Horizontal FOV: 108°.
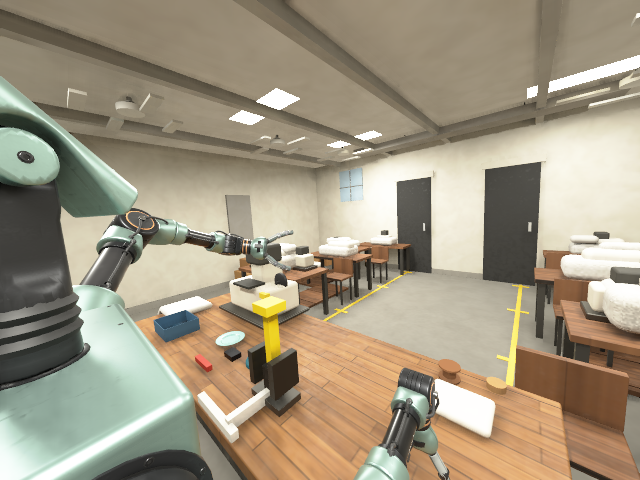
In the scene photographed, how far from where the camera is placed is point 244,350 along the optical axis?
4.624ft

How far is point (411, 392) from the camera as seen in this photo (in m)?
0.507

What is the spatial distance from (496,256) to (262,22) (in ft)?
17.187

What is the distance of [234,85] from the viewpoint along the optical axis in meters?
2.537

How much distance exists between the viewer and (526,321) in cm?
306.3

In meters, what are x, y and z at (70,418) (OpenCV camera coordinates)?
(-0.163, 0.116, 0.152)

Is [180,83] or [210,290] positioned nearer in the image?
[180,83]

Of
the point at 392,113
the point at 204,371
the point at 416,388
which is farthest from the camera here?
the point at 392,113

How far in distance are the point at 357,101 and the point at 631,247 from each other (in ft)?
10.898

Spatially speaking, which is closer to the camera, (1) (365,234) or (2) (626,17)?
(2) (626,17)

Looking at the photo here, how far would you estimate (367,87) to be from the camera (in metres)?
2.513

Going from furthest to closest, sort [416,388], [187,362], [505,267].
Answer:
1. [505,267]
2. [187,362]
3. [416,388]

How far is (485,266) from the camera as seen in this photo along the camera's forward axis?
4763 mm

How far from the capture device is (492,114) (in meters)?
3.719

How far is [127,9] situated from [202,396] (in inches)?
95.11

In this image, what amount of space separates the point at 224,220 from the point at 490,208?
5.581m

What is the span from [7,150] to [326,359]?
134.1 cm

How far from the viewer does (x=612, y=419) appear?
1126 mm

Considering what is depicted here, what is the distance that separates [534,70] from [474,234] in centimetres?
298.0

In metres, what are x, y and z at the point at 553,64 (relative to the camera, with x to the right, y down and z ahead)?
(2.501, -1.879, 2.503)

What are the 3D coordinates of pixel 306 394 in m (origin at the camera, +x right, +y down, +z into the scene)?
(-0.060, 0.686, 1.038)

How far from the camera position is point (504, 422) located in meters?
0.851

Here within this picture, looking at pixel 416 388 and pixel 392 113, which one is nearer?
pixel 416 388
